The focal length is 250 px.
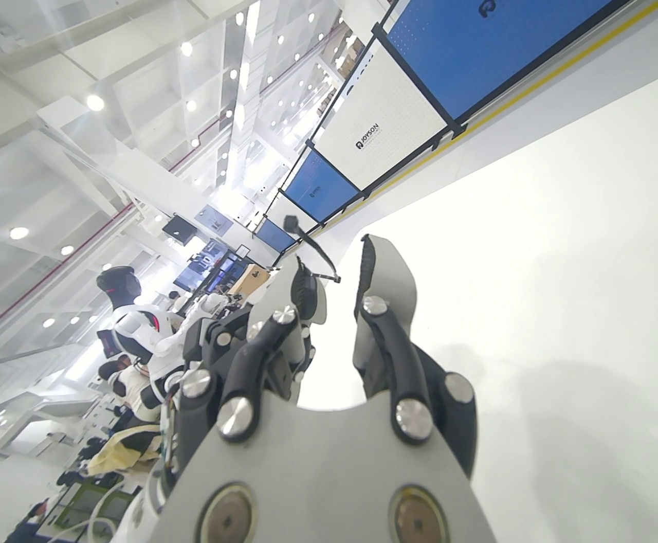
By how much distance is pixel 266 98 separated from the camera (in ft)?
19.568

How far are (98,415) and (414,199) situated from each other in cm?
684.9

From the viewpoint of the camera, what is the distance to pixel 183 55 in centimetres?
452.7

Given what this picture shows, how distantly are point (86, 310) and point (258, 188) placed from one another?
4953mm

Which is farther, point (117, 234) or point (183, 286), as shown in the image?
point (117, 234)

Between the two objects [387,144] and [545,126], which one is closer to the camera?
[545,126]

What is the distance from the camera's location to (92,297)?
527.7 centimetres

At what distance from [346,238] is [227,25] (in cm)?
553.3

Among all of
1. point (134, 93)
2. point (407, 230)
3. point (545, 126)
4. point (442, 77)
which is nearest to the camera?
point (407, 230)

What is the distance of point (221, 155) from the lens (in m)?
6.227

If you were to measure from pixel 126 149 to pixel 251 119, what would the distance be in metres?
2.912

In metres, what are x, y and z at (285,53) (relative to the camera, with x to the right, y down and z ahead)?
(-1.215, -5.114, 5.743)

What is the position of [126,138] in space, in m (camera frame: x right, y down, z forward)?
(-4.321, -2.500, 4.718)

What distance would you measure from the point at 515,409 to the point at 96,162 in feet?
20.048

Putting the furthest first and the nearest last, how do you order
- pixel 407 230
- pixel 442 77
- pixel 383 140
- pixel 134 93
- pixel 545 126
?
pixel 134 93
pixel 383 140
pixel 442 77
pixel 545 126
pixel 407 230

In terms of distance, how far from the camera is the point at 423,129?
2266mm

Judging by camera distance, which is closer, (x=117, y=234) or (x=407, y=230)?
(x=407, y=230)

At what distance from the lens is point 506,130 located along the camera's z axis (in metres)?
1.562

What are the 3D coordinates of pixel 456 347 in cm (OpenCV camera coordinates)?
(12.8, 9.2, 24.2)

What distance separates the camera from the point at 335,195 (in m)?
3.564

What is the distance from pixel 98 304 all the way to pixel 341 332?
743.8 cm

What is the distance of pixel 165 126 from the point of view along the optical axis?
207.32 inches

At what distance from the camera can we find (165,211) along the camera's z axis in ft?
16.281
